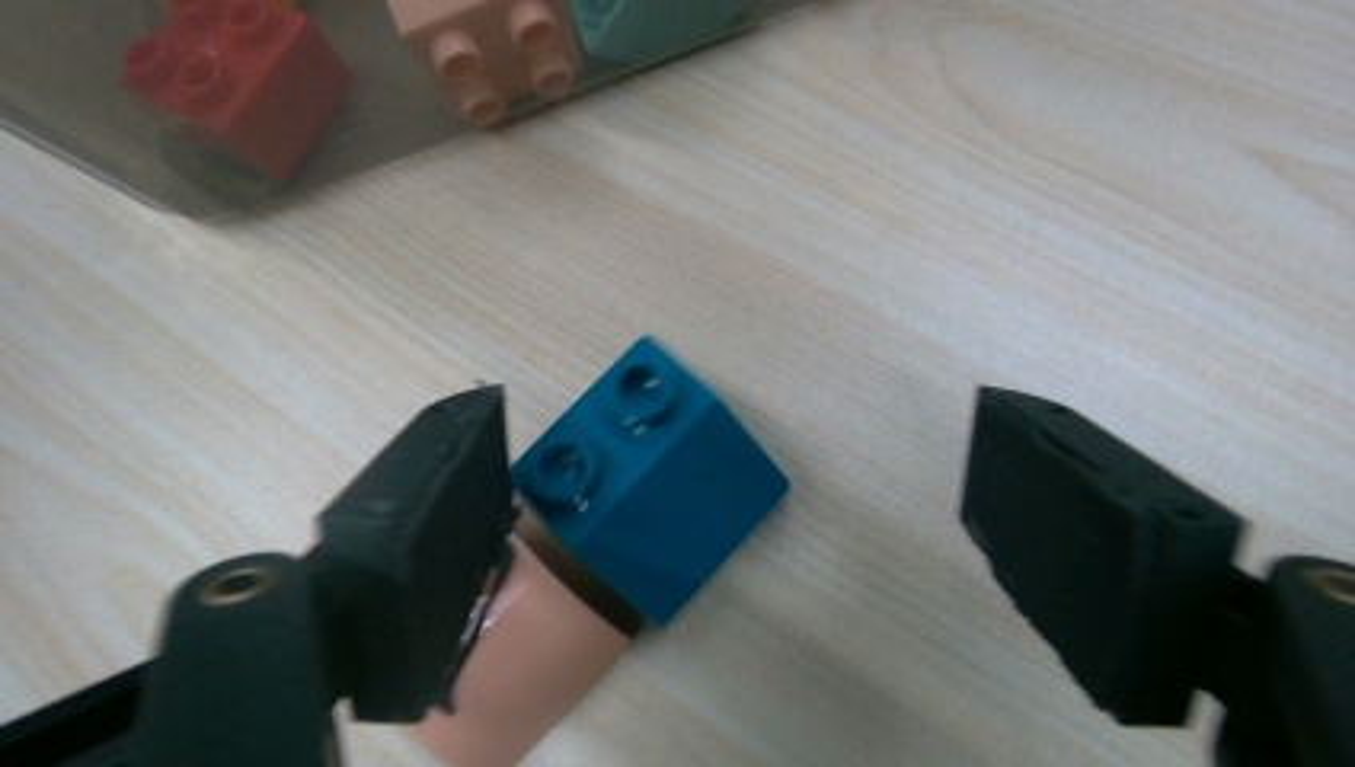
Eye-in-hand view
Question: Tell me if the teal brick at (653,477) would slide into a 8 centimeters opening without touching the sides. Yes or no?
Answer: Yes

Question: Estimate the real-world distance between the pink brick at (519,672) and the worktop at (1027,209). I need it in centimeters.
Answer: About 13.0 centimeters, straight-line.

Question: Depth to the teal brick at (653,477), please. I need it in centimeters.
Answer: Looks like 10.4 centimeters.

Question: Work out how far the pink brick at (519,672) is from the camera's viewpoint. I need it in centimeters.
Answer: Somewhere near 10.8 centimeters.

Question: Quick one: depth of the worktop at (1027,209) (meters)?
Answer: Maybe 0.142 meters.

